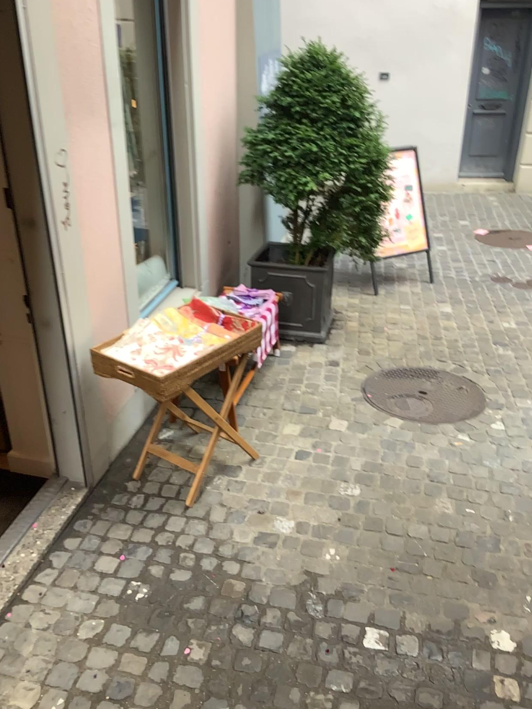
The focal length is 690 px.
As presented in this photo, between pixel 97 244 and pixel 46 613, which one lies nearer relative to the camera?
pixel 46 613

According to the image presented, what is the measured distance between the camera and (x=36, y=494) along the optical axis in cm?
323

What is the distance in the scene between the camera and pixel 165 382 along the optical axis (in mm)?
2817

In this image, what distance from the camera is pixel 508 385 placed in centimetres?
432

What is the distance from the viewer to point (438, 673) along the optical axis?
242cm

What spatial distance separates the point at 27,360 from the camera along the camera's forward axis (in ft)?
10.5

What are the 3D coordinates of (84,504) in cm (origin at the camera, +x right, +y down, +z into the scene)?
(-84, 69, 320)

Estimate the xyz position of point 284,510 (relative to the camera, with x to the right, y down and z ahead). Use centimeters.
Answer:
(8, 72, 318)

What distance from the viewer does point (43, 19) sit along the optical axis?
7.73ft

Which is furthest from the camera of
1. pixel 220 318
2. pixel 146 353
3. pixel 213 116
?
pixel 213 116

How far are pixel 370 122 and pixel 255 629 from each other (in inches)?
126

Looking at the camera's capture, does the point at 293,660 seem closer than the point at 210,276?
Yes

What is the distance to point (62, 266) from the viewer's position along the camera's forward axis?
2791mm

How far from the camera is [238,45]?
15.0 ft

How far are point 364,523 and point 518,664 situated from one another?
0.86 metres

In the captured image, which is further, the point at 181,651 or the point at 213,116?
the point at 213,116

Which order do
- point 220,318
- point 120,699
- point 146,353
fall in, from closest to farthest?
point 120,699
point 146,353
point 220,318

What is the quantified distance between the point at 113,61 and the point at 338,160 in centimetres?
177

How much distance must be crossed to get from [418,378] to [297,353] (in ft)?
2.74

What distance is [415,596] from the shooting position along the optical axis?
8.93ft

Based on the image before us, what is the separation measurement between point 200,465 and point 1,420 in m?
1.11

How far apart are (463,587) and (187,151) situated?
278 cm

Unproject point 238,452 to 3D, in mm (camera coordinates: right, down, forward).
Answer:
(-137, 500, 3508)
